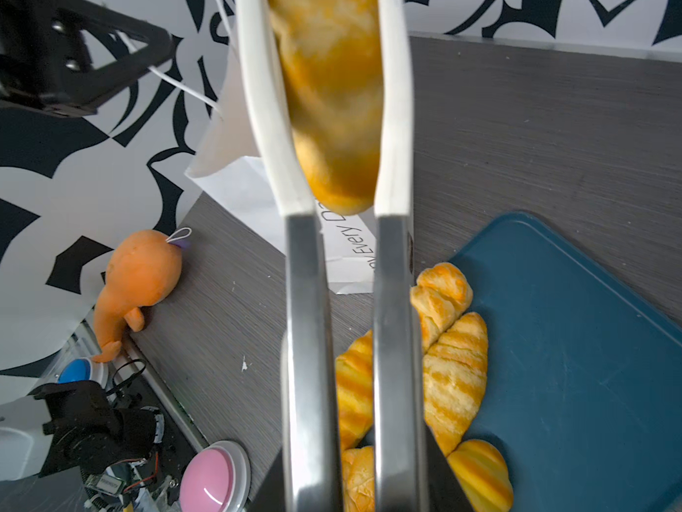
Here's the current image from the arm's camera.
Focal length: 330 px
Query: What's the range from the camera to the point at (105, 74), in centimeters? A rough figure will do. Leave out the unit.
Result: 23
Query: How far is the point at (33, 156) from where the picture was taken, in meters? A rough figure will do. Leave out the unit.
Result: 0.54
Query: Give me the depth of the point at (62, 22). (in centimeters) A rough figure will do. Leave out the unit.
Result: 22
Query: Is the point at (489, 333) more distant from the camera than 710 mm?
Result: no
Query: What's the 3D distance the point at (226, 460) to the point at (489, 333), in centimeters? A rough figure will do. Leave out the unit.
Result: 34
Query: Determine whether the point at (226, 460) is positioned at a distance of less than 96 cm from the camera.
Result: yes
